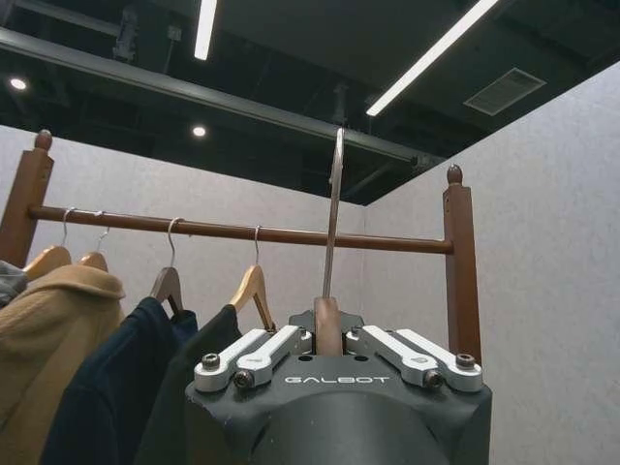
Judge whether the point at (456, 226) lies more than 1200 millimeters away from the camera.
no
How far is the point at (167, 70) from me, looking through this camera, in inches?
~174 inches
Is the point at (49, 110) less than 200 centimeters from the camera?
no
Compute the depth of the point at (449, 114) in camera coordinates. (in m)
~4.23 meters
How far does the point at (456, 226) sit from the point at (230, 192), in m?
~1.91 meters
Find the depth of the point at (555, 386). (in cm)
~126 centimeters
